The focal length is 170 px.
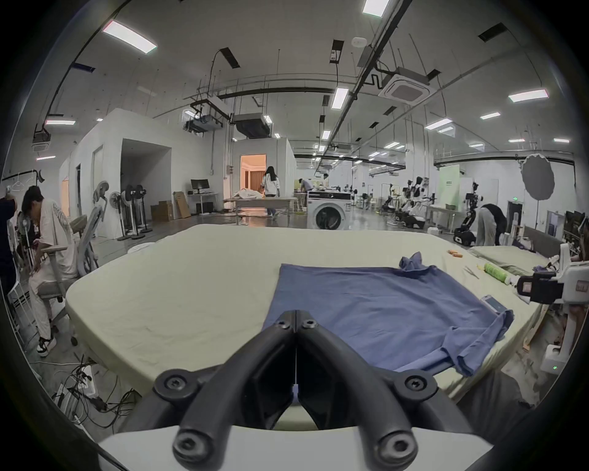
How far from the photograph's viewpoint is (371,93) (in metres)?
5.043

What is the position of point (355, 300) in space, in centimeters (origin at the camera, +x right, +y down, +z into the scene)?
(16.0, 17.3, 42.5)

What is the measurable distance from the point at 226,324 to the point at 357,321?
29.4cm

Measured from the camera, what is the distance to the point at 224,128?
5.770 meters

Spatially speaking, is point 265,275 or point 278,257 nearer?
point 265,275

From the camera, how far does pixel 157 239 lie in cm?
271.2

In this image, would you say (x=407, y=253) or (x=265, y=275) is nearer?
(x=265, y=275)

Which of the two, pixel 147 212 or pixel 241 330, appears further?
pixel 147 212

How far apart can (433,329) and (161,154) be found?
6.677m

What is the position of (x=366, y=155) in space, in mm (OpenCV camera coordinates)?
(3763, -4221, 8071)

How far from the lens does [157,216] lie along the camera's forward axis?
4444mm

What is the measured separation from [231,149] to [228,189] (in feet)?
5.827

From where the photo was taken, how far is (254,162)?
6997mm

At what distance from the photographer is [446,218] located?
4428 mm

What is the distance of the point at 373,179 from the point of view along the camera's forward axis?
793.3cm

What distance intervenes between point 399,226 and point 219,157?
697.0 cm

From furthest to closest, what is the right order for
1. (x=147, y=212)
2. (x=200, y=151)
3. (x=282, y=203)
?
(x=200, y=151), (x=147, y=212), (x=282, y=203)

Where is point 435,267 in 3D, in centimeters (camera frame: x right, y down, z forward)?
(53.3, 12.1, 51.5)

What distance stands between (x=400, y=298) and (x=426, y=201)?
539.7 centimetres

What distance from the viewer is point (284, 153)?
6703 mm

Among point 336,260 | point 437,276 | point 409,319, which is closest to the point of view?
point 409,319

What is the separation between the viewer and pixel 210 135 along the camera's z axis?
19.149 ft

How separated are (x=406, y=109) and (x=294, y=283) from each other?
30.048 feet
